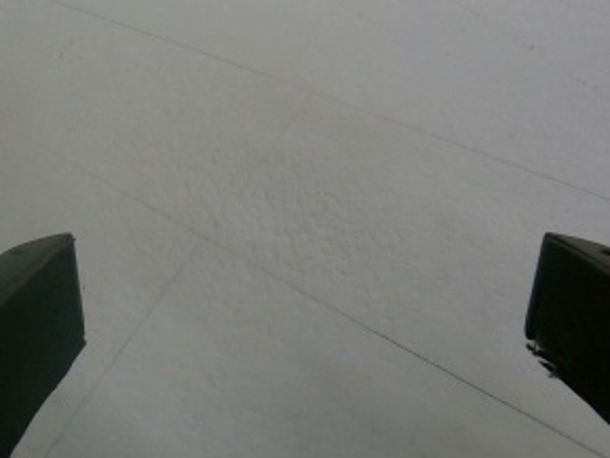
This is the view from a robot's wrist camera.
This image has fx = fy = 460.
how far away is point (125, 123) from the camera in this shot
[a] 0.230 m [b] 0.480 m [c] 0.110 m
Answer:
[a] 0.230 m
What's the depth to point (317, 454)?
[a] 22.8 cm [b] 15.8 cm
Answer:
[b] 15.8 cm
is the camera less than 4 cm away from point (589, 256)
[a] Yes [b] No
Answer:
[b] No
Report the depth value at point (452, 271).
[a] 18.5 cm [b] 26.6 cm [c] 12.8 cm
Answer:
[a] 18.5 cm
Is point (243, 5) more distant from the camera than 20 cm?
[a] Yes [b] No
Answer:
[a] Yes
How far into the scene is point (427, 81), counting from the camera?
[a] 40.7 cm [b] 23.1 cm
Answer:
[b] 23.1 cm
